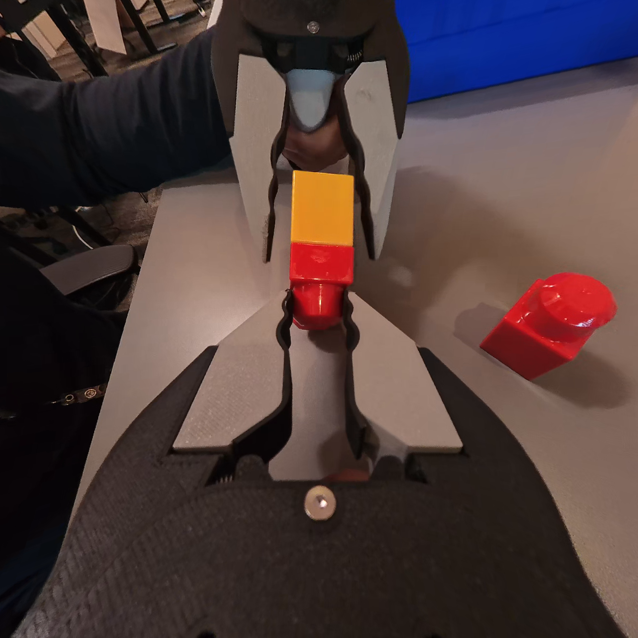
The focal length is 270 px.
**I'm trying to tell which is farther from the camera, the spot at [309, 354] or the spot at [160, 206]. Use a full sentence.**
Of the pair the spot at [309, 354] and the spot at [160, 206], the one farther out is the spot at [160, 206].

**In this photo, does the spot at [391, 438] lie less than 31 mm from the point the shot was taken from?**
no

**Does the spot at [114, 126] lie farther from the camera than the spot at [116, 34]?**
no

**distance camera the spot at [588, 290]
Give it in mm. Tell me briefly.**
The depth at the spot at [588, 290] is 111 mm.

